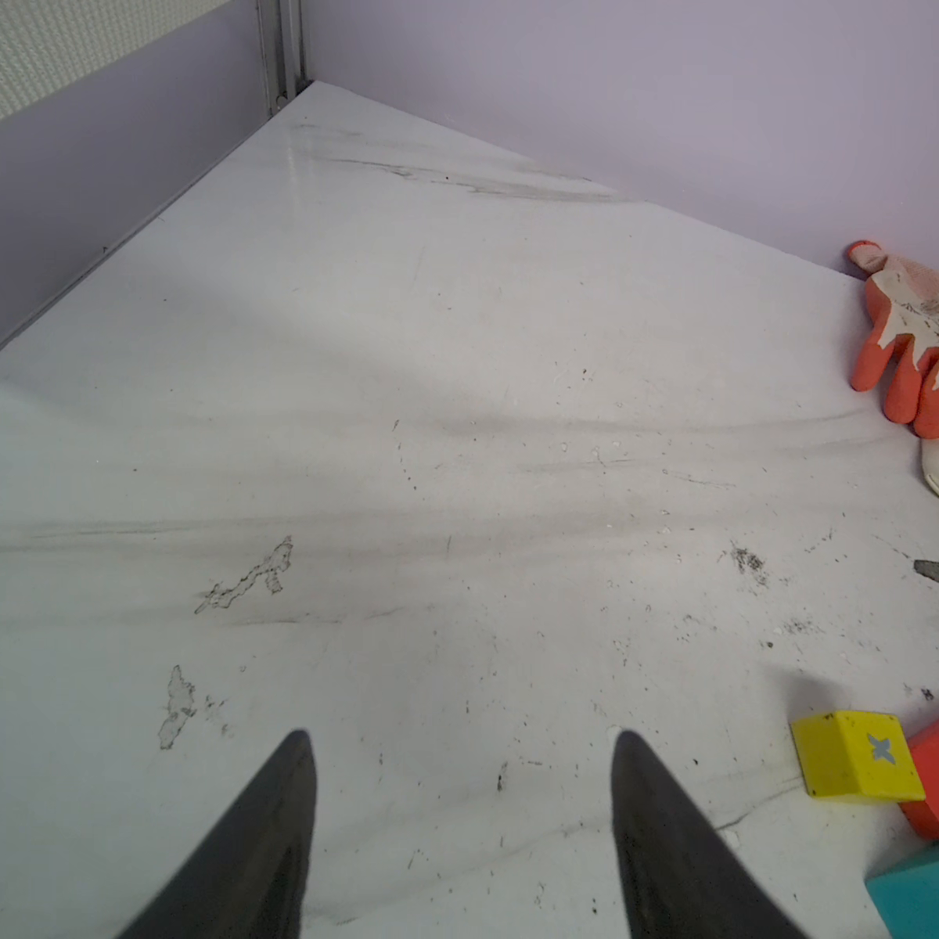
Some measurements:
Input: how far forward along the tool axis is the teal block relative to the finger tips
In centimeters, please.
Output: 4.6
Input: How much space is there between your fingertips and the yellow cube seen at column 850, row 745, in centimeters?
Output: 20.2
Input: what's the in-plane offset to the teal block from the tool tip's line
In centimeters, please. Count left and up as positive.
Output: -18.0, -14.0
